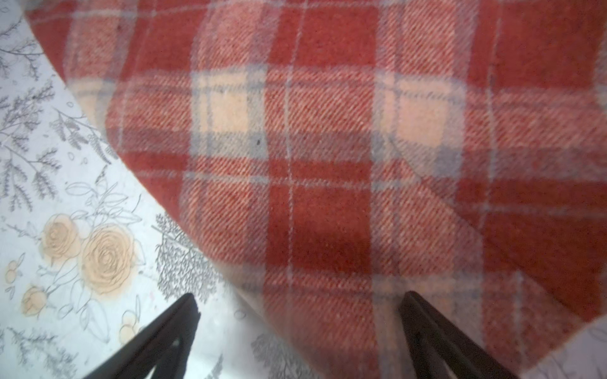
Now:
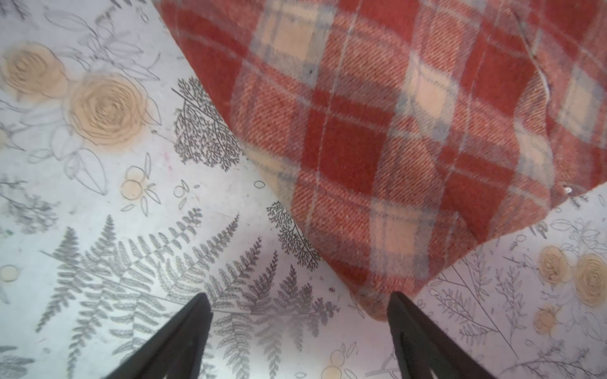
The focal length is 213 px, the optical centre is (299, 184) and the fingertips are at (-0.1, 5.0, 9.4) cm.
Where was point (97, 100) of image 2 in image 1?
[99, 252]
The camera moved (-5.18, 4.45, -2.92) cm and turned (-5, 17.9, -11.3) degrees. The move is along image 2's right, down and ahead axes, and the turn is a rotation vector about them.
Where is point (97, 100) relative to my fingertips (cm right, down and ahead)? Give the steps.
In image 1: (99, 252)
Lens distortion: small
Corrected for the turn = (99, 252) rotated by (5, -17.9, 11.3) degrees = (-94, 193)
Shift in x = -94 − 97 = -191 px
Pixels from centre = -94 − 299 = -393 px
Depth = (focal length × move right − pixels from centre × move ahead) / shift = (213 × (-5.18) − (-393) × (-2.92)) / (-191) = (-1103.34 − 1147.56) / (-191) = -2250.9 / (-191) = 11.8 cm
Right of the camera ≈ -11.2 cm
Down from the camera ≈ -4.4 cm
From the fingertips = (right, down, depth) − fingertips = (-11.2, -4.4, 11.8) − (-0.1, 5.0, 9.4) = (-11.1, -9.4, 2.4) cm
If I closed now, would that point be between the fingertips? no
